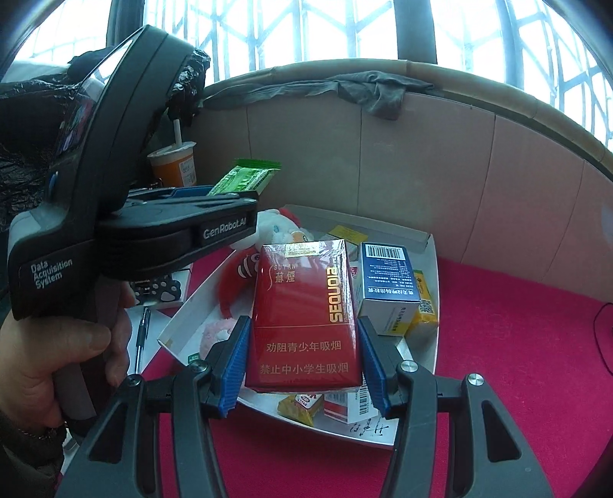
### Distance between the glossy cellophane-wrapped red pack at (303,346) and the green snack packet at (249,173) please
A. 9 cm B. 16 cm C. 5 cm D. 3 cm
B

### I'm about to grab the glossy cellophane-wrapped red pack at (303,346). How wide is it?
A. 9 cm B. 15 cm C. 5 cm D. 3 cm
C

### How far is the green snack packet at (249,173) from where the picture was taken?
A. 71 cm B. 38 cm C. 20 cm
C

